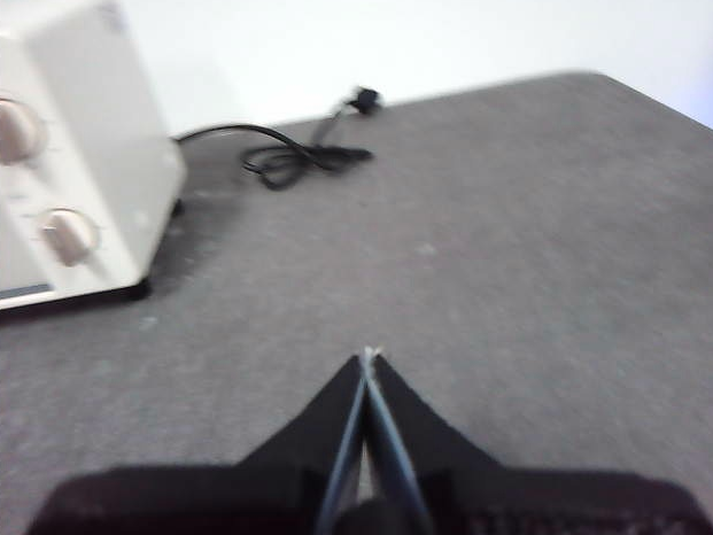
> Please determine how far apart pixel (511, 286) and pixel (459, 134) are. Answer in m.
Approx. 0.300 m.
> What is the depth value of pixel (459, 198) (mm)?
Approx. 490 mm.
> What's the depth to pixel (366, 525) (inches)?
Approx. 3.3 in.
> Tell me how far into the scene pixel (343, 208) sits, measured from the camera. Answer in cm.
Approx. 50.5 cm.
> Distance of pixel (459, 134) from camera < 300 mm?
Nope.
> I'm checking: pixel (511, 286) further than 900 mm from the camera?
Nope.
